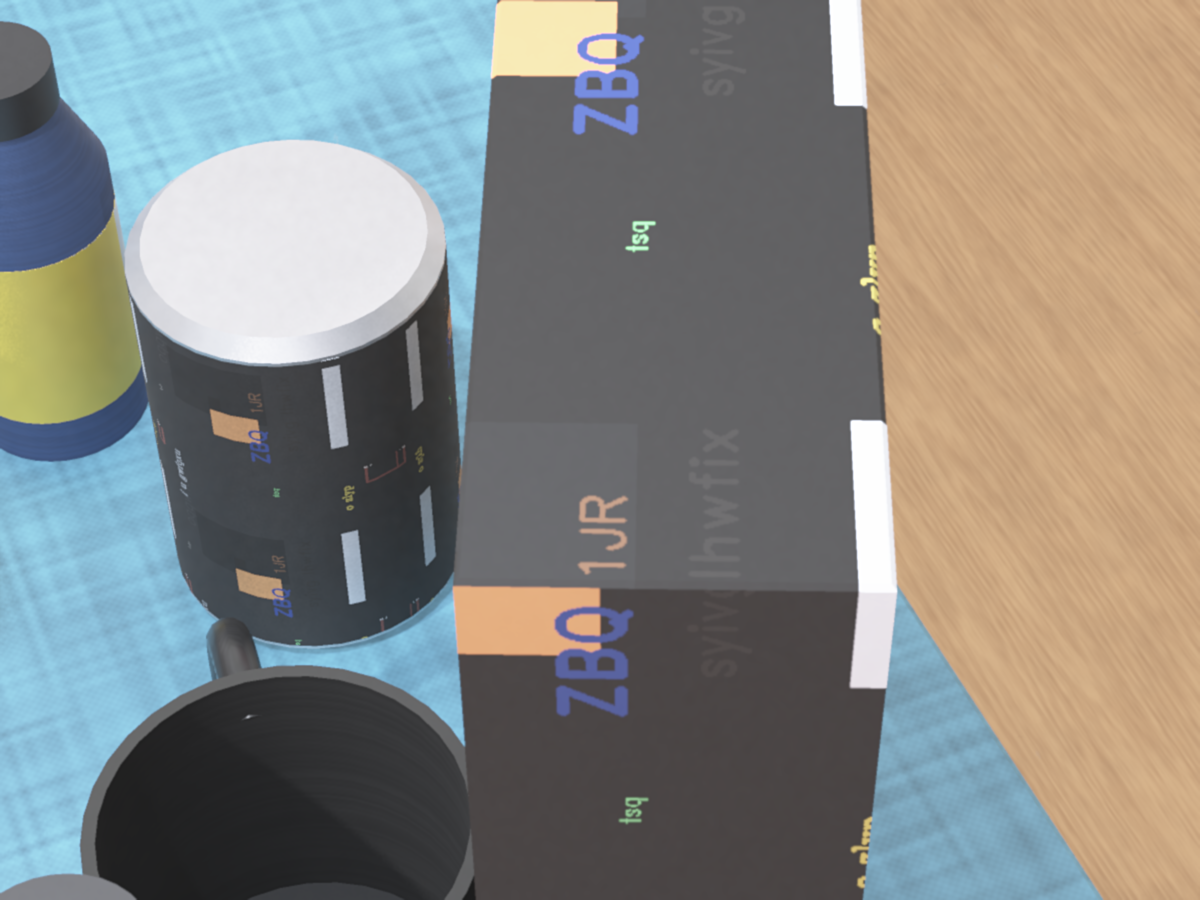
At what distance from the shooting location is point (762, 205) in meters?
0.416

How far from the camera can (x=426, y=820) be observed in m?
0.614

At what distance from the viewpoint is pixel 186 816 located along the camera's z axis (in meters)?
0.612

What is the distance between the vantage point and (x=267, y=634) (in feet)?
2.281

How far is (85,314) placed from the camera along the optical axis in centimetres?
71.2

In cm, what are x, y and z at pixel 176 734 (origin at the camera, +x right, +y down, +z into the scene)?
(-8.9, 6.0, 59.1)

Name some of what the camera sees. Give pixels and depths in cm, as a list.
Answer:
- can (301,388): 62.8 cm

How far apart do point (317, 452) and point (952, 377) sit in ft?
4.031

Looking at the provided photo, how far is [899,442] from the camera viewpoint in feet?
5.896

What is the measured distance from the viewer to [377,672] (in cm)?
69.7

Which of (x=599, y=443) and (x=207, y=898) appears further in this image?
(x=207, y=898)

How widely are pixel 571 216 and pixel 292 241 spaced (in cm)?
23.7

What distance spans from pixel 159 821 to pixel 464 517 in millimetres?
251

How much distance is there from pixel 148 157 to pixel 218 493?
197mm

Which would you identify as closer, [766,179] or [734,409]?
[734,409]

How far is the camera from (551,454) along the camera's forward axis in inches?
15.08

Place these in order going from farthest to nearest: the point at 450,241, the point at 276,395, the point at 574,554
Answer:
the point at 450,241 → the point at 276,395 → the point at 574,554

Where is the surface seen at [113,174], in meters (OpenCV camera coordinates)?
(-0.143, -0.081, 0.821)
